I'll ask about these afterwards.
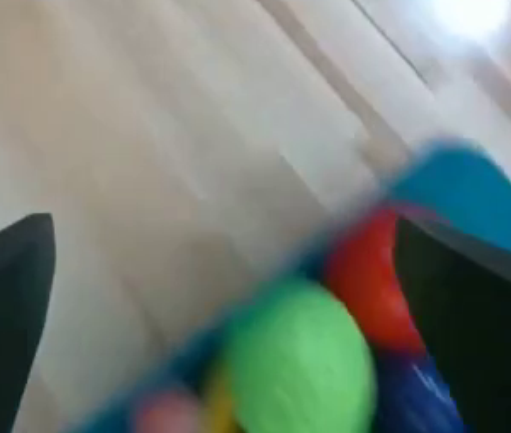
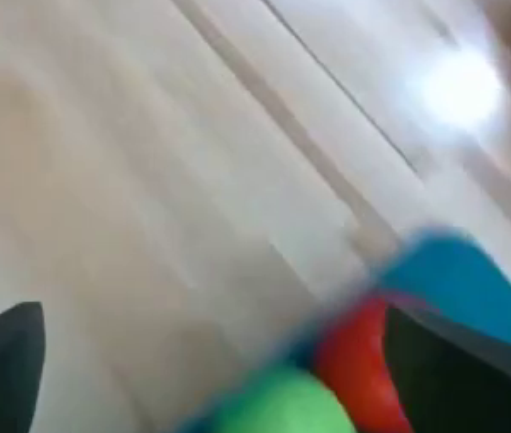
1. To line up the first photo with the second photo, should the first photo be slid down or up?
down
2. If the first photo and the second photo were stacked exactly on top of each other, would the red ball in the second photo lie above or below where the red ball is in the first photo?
below
